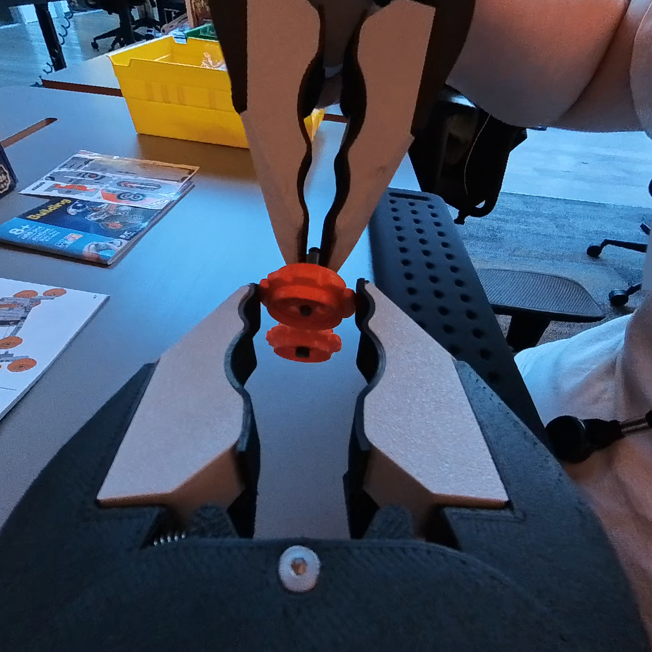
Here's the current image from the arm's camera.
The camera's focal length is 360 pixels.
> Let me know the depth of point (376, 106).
Approximately 0.127 m.
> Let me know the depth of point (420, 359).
Approximately 0.096 m.
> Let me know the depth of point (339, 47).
Approximately 0.150 m.
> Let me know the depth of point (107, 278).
Approximately 0.310 m.
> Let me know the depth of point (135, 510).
Approximately 0.061 m.
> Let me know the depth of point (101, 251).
Approximately 0.326 m.
